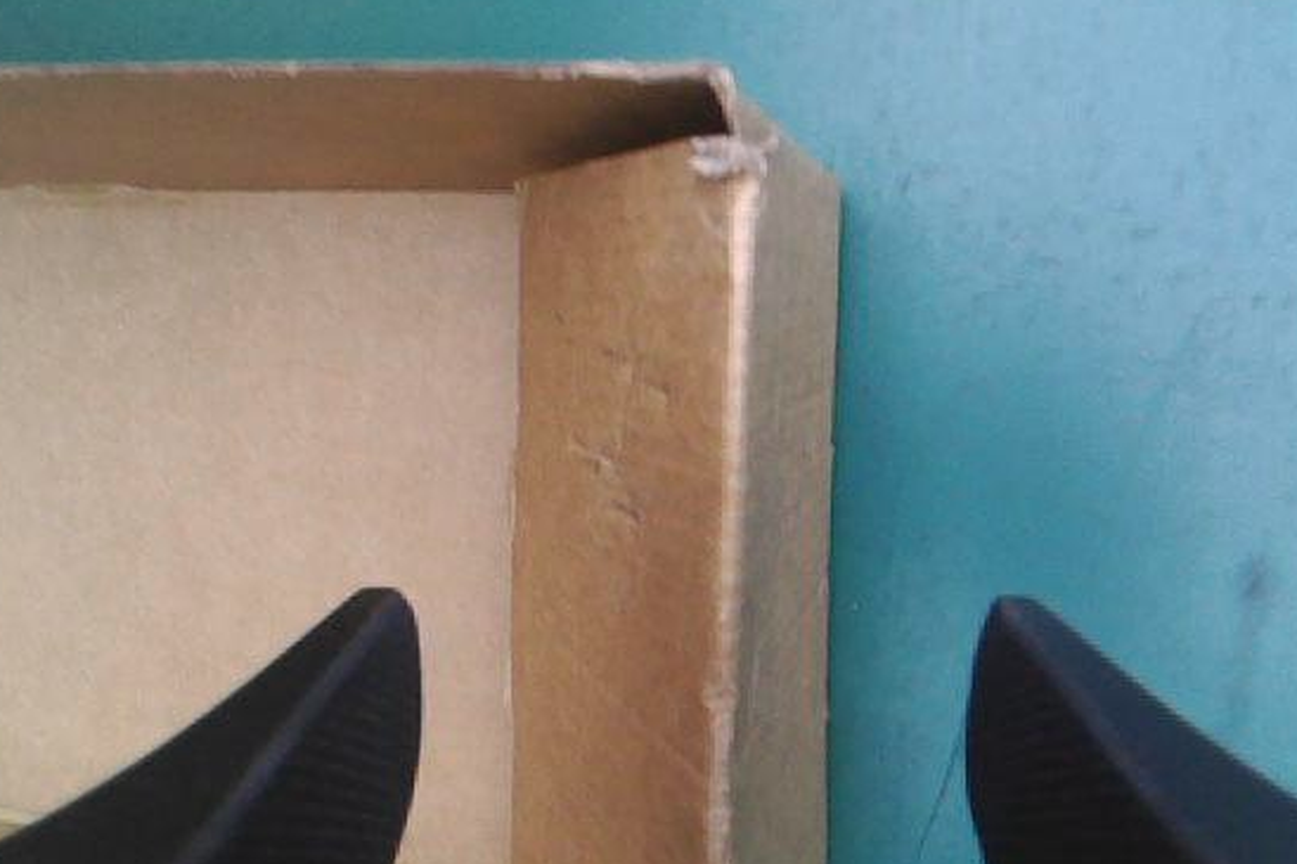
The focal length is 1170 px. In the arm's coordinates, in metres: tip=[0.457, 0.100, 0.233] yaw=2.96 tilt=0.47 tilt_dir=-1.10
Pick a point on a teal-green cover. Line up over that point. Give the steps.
Teal-green cover: at (1111, 211)
Where the gripper would land: (877, 521)
Gap right in the image ~ 0.047 m
Gap up in the image ~ 0.069 m
Image right, in the arm's axes = (cos(yaw), sin(yaw)) = (cos(2.96), sin(2.96)) = (-0.984, 0.181)
Image up, in the arm's axes = (-sin(yaw), cos(yaw)) = (-0.181, -0.984)
Move = gap right * image right + gap up * image up = 0.047 * (-0.984, 0.181) + 0.069 * (-0.181, -0.984) = (-0.059, -0.059) m
Goal = tip + move = (0.457, 0.100) + (-0.059, -0.059) = (0.398, 0.041) m
Distance to move = sqrt((-0.059)**2 + (-0.059)**2) = 0.083 m
Lined up to begin with (within 0.02 m)? 0.083 >= 0.02, so no
